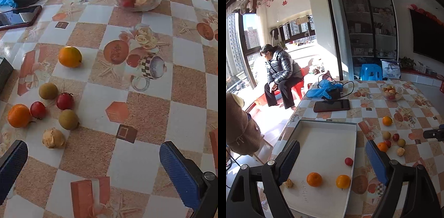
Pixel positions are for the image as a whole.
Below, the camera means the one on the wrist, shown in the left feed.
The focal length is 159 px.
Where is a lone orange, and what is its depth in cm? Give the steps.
Location: (69, 56)
Opposite edges: (70, 46), (70, 67)
Size in the image = 67 - 46 = 21 px
Actual size ≈ 3.3 cm
Depth = focal length * actual size / size in the image = 159 * 3.3 / 21 = 25.0 cm
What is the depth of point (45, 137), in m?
0.191
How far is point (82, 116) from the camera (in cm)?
21.8
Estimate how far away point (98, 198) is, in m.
0.171
